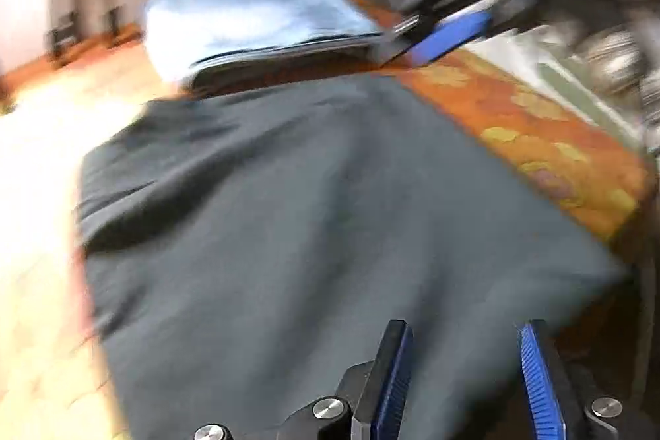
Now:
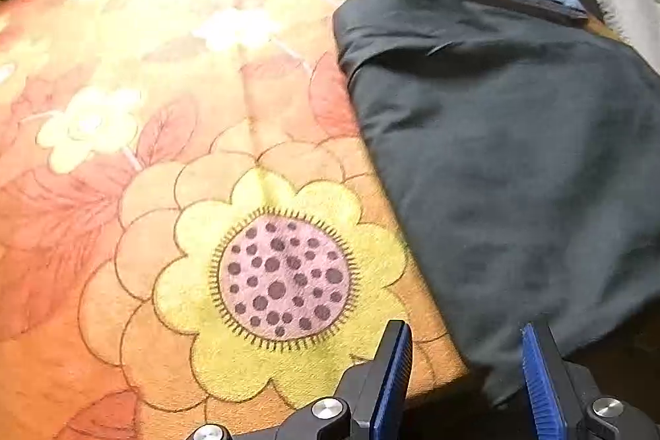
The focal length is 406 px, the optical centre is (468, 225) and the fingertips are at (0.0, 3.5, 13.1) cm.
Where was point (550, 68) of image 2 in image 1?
[274, 161]
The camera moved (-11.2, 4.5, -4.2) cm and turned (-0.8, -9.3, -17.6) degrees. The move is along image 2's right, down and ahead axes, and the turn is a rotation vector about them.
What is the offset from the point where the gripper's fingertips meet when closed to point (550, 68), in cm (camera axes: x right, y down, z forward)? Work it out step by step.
Same point in image 1: (274, 161)
Lens distortion: too large to triangulate
Depth ≈ 26.1 cm
Right of the camera ≈ 5.6 cm
Down from the camera ≈ -10.8 cm
Offset = (right, down, depth) - fingertips = (5.6, -10.8, 26.1) - (0.0, 3.5, 13.1) = (5.6, -14.3, 13.0) cm
Between the fingers? no
